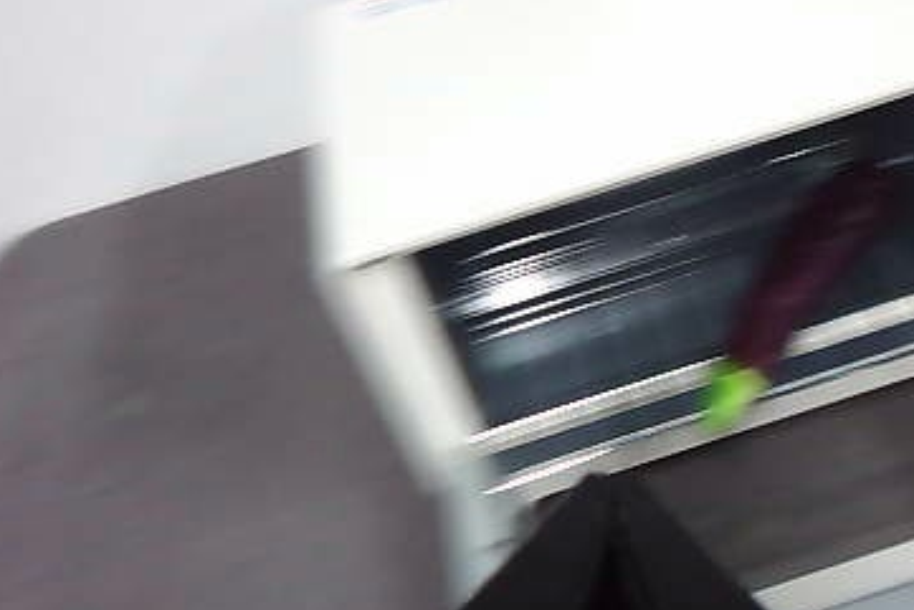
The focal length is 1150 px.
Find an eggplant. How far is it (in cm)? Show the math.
Location: (846, 208)
Endpoints: (703, 402), (877, 168)
Size in pixels = sqrt((877 - 703)^2 + (402 - 168)^2) = 292 px
Physical size ≈ 14.8 cm
Distance = focal length * physical size / size in pixels = 1150 * 14.8 / 292 = 58.3 cm
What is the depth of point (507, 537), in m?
0.562
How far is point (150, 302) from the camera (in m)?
0.804
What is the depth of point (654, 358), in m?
0.631
